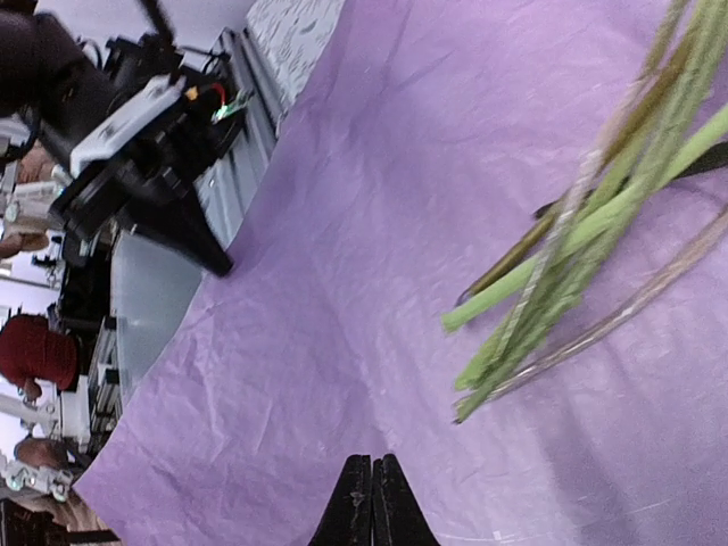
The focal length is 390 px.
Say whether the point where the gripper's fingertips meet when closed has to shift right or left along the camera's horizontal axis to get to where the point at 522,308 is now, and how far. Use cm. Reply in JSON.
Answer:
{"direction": "right", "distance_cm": 4.9}

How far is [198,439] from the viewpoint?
19.4 cm

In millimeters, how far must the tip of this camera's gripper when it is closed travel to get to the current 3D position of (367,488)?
16

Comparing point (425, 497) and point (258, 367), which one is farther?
point (258, 367)

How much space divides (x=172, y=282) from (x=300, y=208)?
0.819 feet

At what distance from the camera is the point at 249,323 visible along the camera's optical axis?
223 mm

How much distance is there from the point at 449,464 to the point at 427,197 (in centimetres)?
12.5

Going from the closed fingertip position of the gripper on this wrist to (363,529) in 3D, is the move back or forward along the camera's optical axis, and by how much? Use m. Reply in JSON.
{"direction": "back", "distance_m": 0.030}

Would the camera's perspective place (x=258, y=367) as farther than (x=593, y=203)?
Yes

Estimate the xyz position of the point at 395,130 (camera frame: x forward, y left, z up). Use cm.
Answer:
(21.0, -1.7, 7.9)

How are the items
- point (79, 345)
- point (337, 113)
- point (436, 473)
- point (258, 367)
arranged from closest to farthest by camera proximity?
point (436, 473) < point (258, 367) < point (337, 113) < point (79, 345)

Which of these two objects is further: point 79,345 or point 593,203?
point 79,345

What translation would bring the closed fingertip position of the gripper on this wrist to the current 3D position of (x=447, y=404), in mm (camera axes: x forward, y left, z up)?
(65, -34, -5)

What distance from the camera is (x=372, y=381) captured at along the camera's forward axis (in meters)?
0.188

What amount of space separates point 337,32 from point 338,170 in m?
0.134

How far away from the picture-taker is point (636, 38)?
11.9cm

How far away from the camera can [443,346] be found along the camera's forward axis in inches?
6.53

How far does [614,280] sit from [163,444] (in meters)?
0.245

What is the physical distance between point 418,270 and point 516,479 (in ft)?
0.343

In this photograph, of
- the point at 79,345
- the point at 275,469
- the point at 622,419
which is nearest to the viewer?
the point at 622,419

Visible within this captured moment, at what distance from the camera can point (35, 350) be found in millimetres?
1719

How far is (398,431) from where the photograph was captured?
171 millimetres

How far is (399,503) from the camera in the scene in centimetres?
6.8

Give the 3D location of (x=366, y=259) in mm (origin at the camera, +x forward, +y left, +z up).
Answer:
(207, -1, 6)

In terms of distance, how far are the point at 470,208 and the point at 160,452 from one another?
0.218m

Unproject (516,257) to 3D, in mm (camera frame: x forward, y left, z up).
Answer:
(147, -60, 5)

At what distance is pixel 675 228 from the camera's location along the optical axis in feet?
0.352
